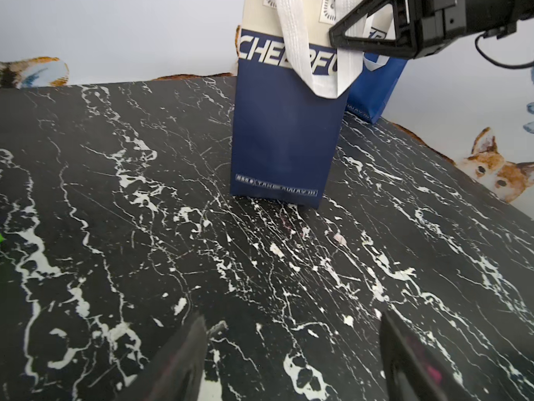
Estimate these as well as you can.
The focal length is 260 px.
In this photo, is the white handle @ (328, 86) on the left or the right side of the gripper? Answer: Right
Relative to the bag @ (297, 76), where is the white handle @ (328, 86) along the camera's left/right, up/down and forward/back axes? Roughly is fine. Answer: Right 3 centimetres, down 1 centimetre and forward 0 centimetres
